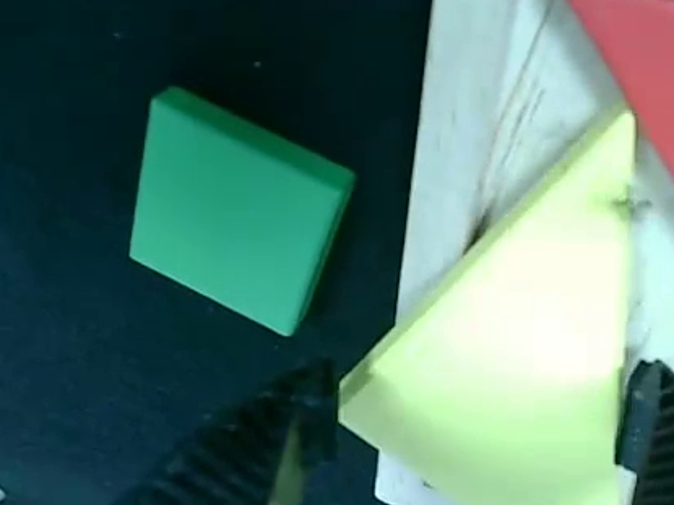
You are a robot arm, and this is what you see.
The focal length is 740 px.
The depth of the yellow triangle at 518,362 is 5 inches.
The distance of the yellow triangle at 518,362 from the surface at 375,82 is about 2 inches.
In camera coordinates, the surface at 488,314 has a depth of 5 inches.
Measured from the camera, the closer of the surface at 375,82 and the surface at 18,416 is the surface at 375,82.
